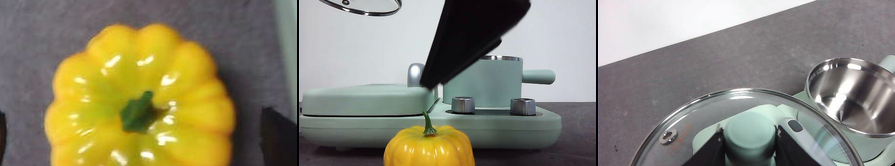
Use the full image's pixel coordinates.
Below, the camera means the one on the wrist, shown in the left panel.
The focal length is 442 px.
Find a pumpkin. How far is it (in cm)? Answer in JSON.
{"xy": [141, 120], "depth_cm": 16.5}
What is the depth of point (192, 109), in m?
0.170
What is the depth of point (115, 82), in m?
0.174
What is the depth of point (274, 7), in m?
0.235
